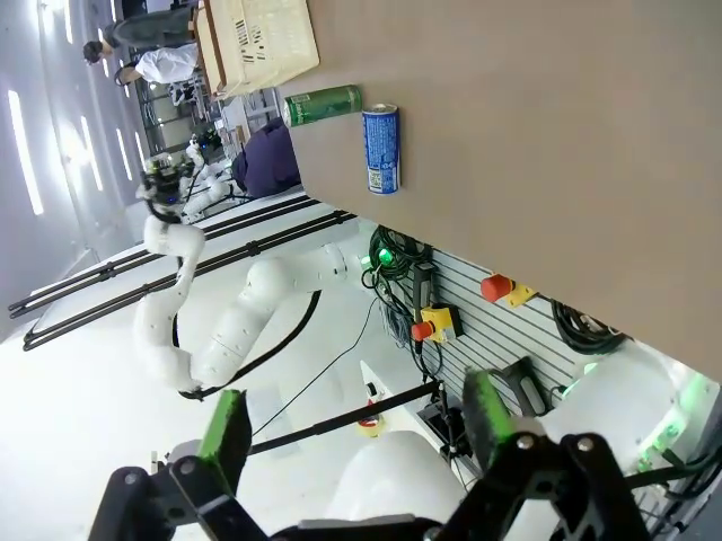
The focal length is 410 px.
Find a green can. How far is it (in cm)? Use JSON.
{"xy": [309, 107], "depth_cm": 61.9}
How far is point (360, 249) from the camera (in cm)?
109.9
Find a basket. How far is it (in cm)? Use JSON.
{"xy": [260, 42], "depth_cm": 68.7}
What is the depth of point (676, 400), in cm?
38.0
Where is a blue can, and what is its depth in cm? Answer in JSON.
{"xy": [381, 130], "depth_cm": 56.0}
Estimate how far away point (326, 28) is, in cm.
67.0
